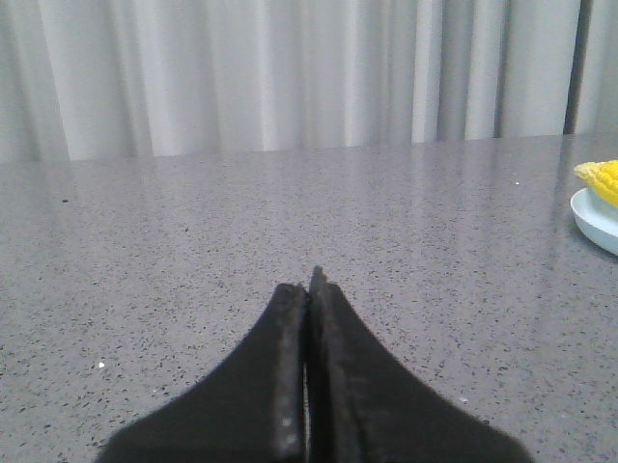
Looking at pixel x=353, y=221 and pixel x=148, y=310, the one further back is pixel x=353, y=221.
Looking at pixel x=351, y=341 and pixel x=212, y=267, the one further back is pixel x=212, y=267.
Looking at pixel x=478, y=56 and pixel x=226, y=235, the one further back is pixel x=478, y=56.
